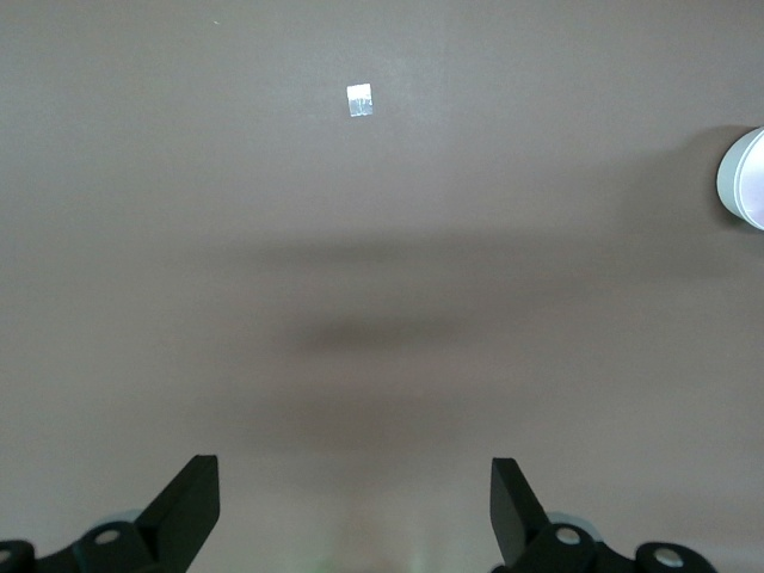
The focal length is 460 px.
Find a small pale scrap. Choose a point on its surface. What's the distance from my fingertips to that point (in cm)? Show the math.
Where the fingertips would meet: pixel (356, 466), depth: about 16.4 cm
Small pale scrap: pixel (359, 94), depth: about 47.6 cm
Ahead = object depth - fingertip depth = 47.6 - 16.4 = 31.2 cm
Right of the fingertips: about -1.6 cm
Down from the fingertips: about -26.6 cm
Distance = sqrt(ahead^2 + right^2 + down^2) = sqrt(31.2^2 + (-1.6)^2 + (-26.6)^2) = 41.0 cm
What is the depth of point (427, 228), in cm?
51.8
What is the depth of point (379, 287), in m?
0.537
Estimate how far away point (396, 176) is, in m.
0.501
